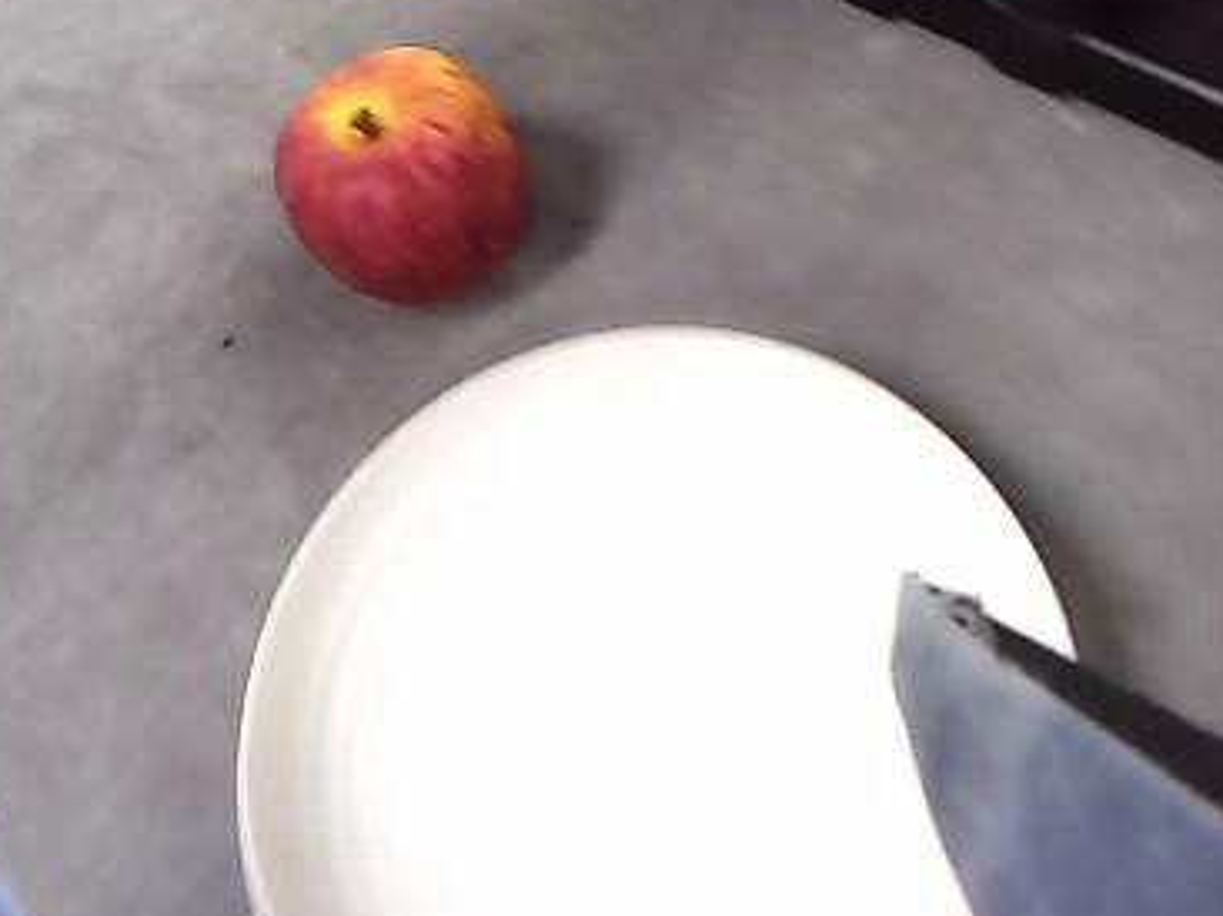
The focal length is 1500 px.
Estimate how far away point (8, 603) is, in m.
0.473
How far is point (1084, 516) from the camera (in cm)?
36.4
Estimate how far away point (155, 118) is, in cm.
56.5
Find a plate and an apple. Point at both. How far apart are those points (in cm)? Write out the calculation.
Plate: at (653, 723), depth ≈ 37.5 cm
Apple: at (405, 172), depth ≈ 42.3 cm
Offset in the image plane ≈ 15.5 cm
Depth offset = 42.3 - 37.5 = 4.8 cm
Distance = √(offset in the image plane² + depth offset²) = √(15.5² + 4.8²) = 16.2 cm
